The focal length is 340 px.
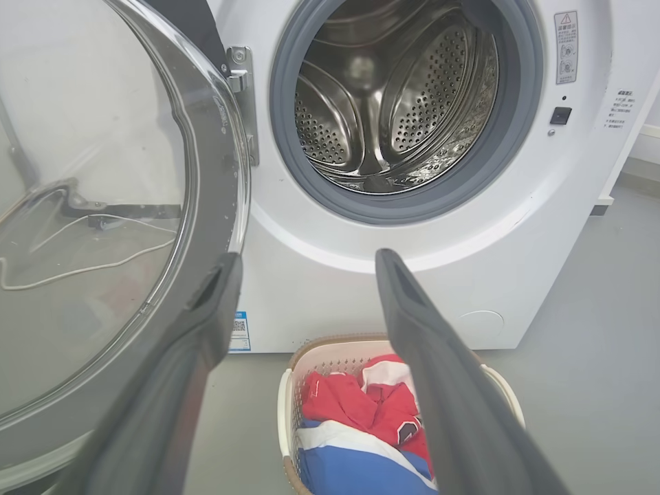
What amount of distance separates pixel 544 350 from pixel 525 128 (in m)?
0.513

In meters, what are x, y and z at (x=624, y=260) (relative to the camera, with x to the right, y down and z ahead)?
(0.874, 0.040, 0.996)

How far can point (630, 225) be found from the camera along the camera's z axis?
3.810 ft

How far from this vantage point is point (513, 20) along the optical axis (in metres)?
0.369

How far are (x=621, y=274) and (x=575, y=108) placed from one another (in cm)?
76.1

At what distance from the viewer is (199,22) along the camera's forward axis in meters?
0.293

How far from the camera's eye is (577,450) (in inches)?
22.03

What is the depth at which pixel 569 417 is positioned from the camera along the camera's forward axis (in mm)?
606

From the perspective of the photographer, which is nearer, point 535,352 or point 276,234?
point 276,234

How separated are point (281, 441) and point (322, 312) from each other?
23.1 centimetres

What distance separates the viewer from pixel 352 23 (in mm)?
635

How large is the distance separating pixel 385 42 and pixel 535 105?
0.374 m

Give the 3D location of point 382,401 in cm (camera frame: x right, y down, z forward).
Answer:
(8.1, 24.0, 53.6)

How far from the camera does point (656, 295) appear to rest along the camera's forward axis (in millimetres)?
873

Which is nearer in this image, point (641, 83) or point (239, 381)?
point (641, 83)

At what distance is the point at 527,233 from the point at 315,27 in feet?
1.366

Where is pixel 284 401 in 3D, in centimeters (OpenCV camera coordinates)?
(-5.8, 19.4, 43.0)

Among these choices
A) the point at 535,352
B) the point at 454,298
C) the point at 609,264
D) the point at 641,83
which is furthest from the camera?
the point at 609,264

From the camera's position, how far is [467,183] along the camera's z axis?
0.489 meters

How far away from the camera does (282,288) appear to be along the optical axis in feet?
1.835

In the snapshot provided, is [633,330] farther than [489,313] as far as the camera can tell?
Yes

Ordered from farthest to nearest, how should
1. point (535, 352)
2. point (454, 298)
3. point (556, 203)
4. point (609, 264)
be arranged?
1. point (609, 264)
2. point (535, 352)
3. point (454, 298)
4. point (556, 203)

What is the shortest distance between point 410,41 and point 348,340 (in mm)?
578
